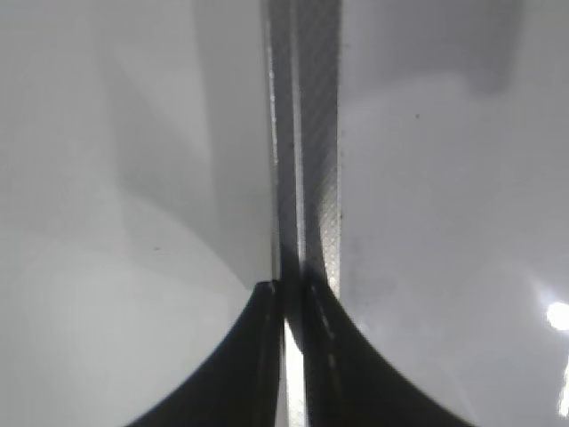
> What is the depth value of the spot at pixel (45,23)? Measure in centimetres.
9.5 centimetres
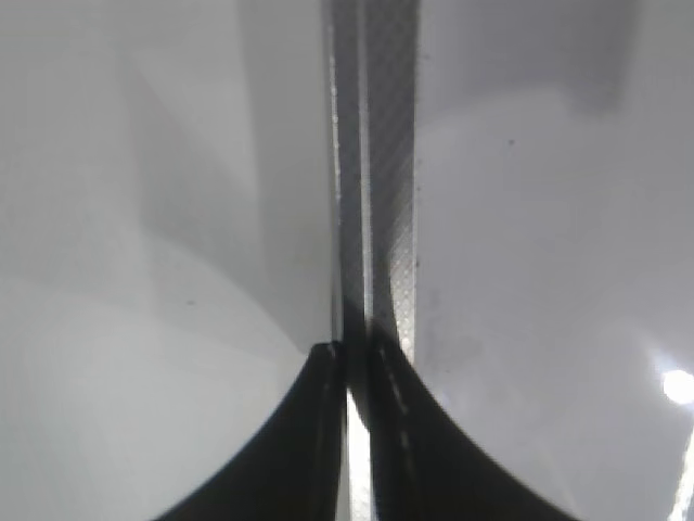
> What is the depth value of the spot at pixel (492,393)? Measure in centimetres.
13.3 centimetres
